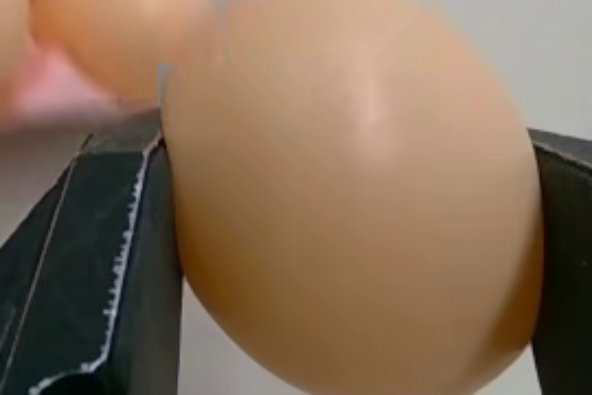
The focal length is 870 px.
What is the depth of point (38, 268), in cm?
6.7
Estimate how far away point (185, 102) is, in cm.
8.8
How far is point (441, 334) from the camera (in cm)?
8.1
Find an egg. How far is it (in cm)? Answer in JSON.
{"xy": [354, 189], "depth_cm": 7.9}
